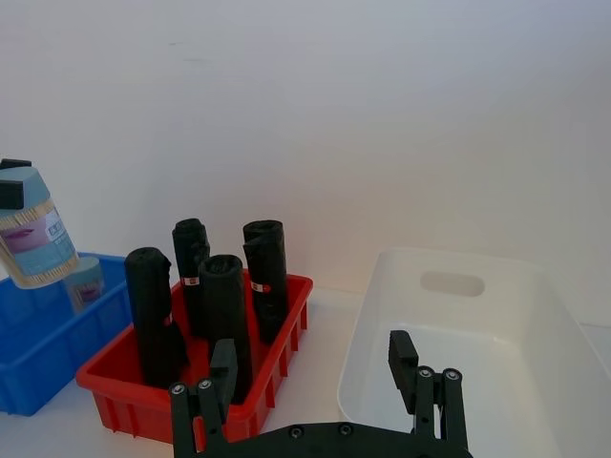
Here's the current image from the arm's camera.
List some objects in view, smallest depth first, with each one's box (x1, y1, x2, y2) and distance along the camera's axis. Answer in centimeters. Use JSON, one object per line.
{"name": "black garbage bag roll", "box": [200, 255, 253, 405], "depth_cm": 33.8}
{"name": "red plastic basket", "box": [76, 275, 313, 449], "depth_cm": 38.3}
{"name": "blue plastic basket", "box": [0, 254, 131, 415], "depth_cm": 38.8}
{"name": "black garbage bag roll", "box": [125, 248, 188, 389], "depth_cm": 39.8}
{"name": "white plastic bin", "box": [338, 249, 611, 458], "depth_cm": 40.1}
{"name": "black garbage bag roll", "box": [243, 220, 288, 344], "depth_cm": 42.9}
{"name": "black garbage bag roll", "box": [172, 219, 210, 338], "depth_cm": 44.8}

